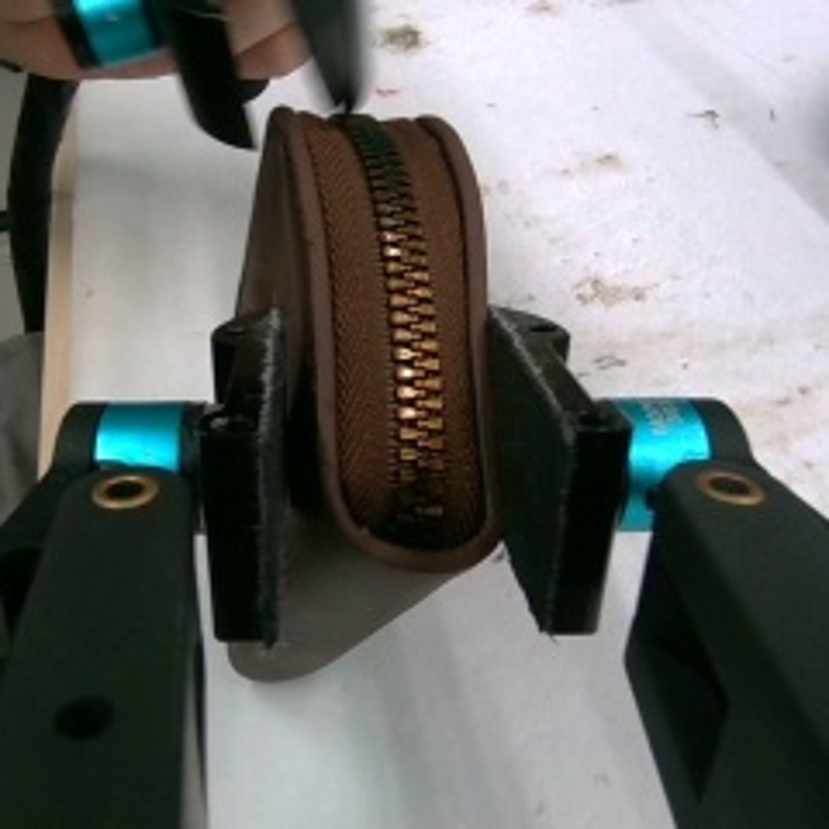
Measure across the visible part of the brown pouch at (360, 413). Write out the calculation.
Real span ≈ 8.7 cm
Edges: (360, 119), (360, 637)
Span in pixels = 637 − 119 = 518 px
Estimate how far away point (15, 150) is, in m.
0.348
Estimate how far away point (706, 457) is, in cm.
8.6
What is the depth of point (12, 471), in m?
0.344
